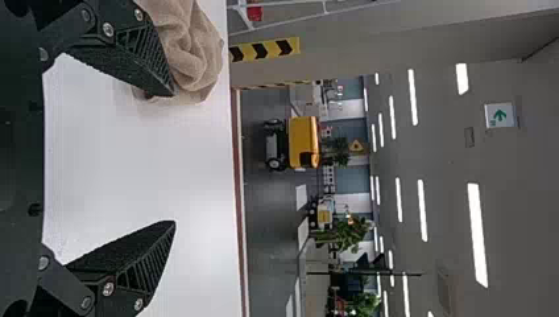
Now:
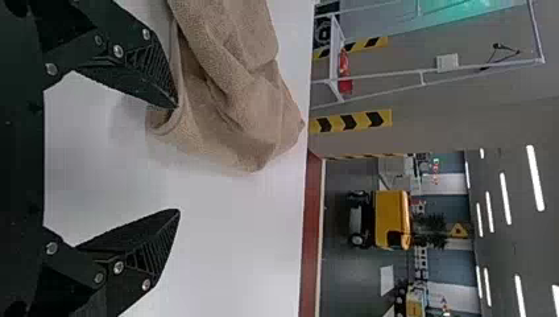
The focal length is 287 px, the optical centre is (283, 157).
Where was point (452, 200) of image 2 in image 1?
[353, 123]
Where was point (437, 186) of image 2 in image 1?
[341, 112]
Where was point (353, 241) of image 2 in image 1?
[271, 165]
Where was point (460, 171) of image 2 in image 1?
[360, 96]
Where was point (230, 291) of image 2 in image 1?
[188, 176]
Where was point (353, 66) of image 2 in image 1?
out of view
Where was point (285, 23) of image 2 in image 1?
out of view
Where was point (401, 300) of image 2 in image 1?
[313, 211]
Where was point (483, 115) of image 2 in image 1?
[373, 43]
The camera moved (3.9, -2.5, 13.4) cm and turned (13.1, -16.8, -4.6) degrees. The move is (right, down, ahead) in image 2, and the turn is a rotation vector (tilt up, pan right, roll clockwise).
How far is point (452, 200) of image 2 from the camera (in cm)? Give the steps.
Match in image 1: (353, 123)
Lens distortion: small
Corrected for the turn = (353, 123) rotated by (-13.1, 16.8, 4.6) degrees = (453, 199)
Disparity in x = 453 - 452 = 1 px, too small to triangulate
Estimated depth ≈ 1242.7 cm
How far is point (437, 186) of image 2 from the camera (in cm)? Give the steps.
Match in image 1: (341, 112)
Lens distortion: small
Corrected for the turn = (341, 112) rotated by (-13.1, 16.8, 4.6) degrees = (438, 186)
Disparity in x = 438 - 437 = 1 px, too small to triangulate
Estimated depth ≈ 1271.0 cm
